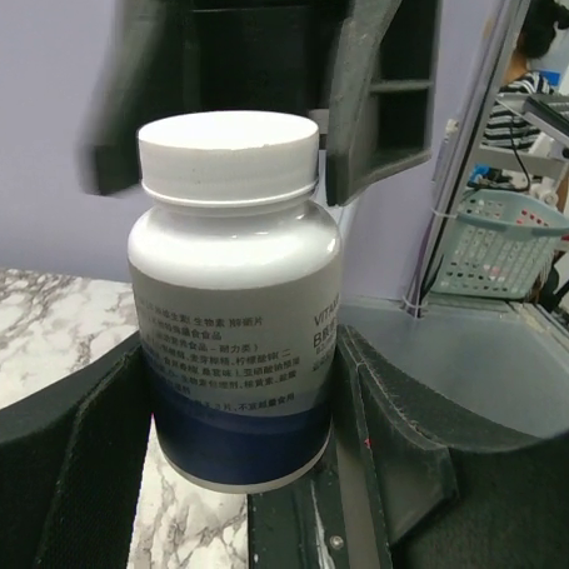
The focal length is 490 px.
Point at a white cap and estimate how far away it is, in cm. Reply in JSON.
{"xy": [226, 156], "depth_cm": 8.9}
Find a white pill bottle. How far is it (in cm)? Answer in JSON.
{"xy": [234, 255], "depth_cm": 9.8}
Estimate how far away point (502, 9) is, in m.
0.646
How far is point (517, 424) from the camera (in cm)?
63.0
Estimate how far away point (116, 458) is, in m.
0.103
